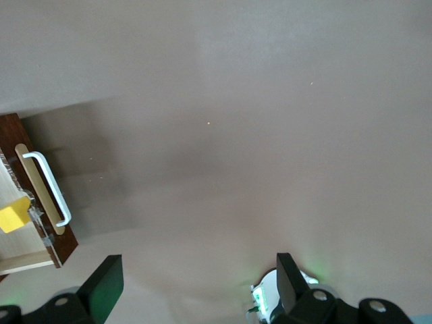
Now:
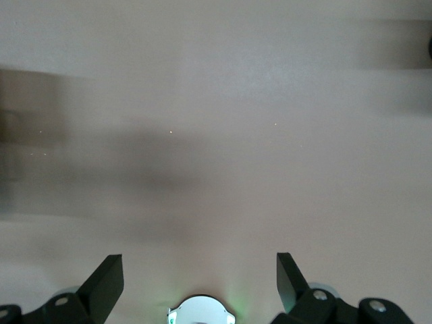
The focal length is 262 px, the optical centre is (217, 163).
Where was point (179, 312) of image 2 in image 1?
[262, 287]
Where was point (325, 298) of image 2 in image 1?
on the gripper
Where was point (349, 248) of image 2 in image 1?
[422, 188]
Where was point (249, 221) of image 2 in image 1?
[308, 187]
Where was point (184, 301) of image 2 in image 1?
[264, 276]
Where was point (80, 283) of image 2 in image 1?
[166, 281]
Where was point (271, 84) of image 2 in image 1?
[296, 42]
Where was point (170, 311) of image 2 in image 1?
[253, 288]
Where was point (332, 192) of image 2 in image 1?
[390, 136]
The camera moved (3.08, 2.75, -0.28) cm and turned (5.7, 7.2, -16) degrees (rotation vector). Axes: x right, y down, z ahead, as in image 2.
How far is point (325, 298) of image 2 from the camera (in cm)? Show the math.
Match in image 1: it moves with the camera, so can't triangulate
Depth by eye ≈ 10.1 cm
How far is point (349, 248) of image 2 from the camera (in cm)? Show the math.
Match in image 1: (422, 188)
Lens distortion: small
With the camera's turn undone = (422, 188) rotated by (-5.7, -7.2, 16) degrees = (361, 260)
Parallax in x = 361 - 349 = 12 px
Pixels from centre = 361 - 217 = 144 px
Depth = (focal length × move right - pixels from centre × move ahead) / parallax = (262 × 3.08 - 144 × (-0.28)) / 12 = (806.96 - (-40.32)) / 12 = 847.28 / 12 = 70.6 cm
